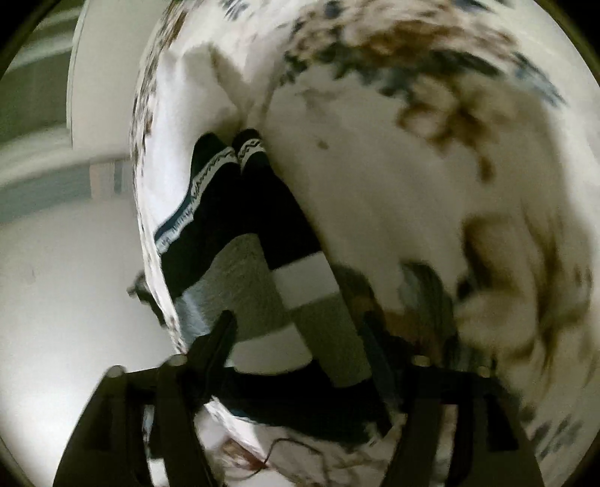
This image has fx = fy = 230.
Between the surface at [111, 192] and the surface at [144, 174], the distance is 143.8 cm.
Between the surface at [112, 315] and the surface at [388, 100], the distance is 183.2 cm.
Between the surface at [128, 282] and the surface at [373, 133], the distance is 186.7 cm.
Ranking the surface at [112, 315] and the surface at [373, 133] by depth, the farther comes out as the surface at [112, 315].
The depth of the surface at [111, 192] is 126.7 cm.
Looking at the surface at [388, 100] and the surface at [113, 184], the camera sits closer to the surface at [388, 100].
